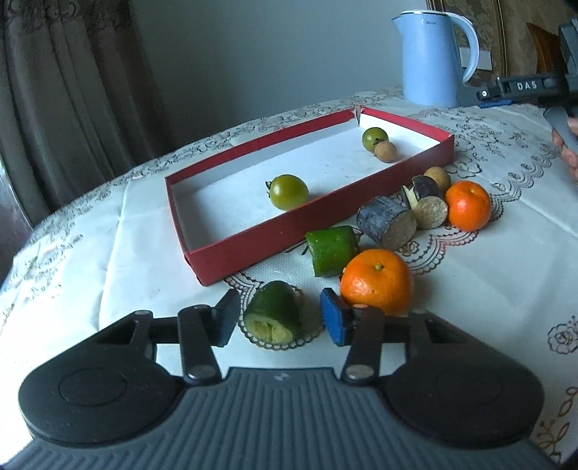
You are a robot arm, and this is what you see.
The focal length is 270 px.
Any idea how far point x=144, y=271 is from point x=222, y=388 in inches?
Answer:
Somewhere around 8.1 inches.
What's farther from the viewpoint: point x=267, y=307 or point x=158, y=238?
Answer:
Point x=158, y=238 is the farther one.
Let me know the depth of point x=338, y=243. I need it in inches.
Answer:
Roughly 6.7 inches.
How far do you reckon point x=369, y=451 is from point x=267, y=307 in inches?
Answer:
4.3 inches or so.
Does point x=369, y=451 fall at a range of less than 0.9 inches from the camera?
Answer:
no
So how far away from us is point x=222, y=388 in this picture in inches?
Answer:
It's roughly 2.1 inches from the lens.
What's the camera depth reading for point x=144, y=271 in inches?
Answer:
Looks like 8.9 inches.
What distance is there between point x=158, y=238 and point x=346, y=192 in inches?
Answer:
Approximately 7.7 inches.
